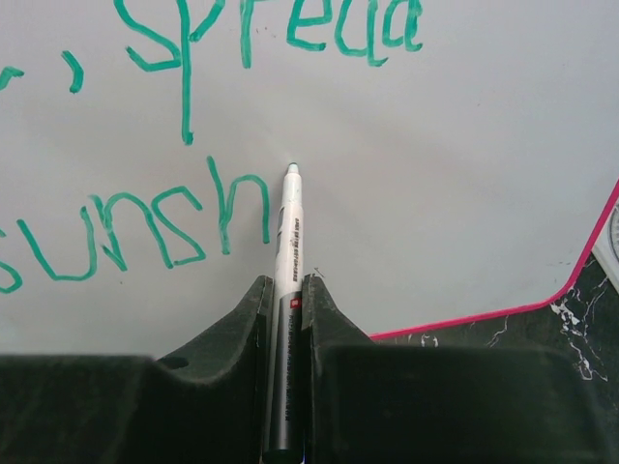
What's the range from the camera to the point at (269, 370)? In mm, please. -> 109 millimetres
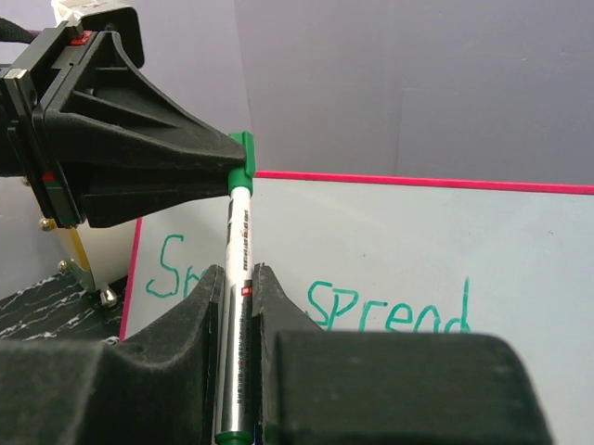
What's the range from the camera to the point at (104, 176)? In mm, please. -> 178 millimetres
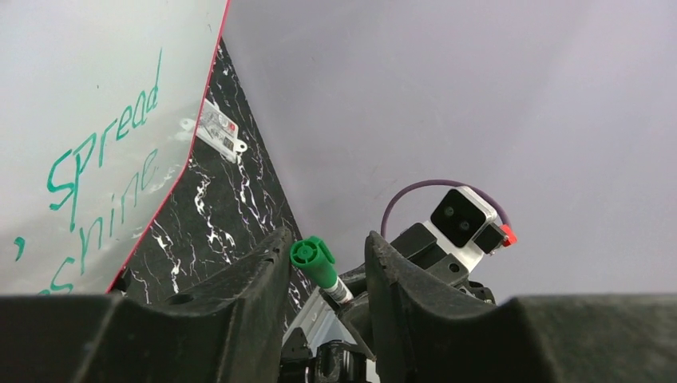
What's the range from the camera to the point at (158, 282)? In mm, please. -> 400 millimetres
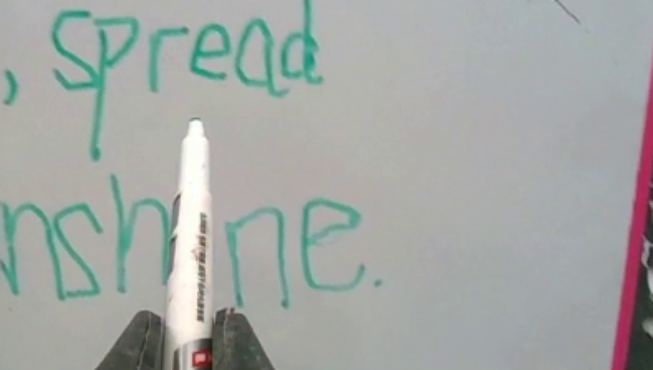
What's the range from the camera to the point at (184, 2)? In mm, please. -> 296 millimetres
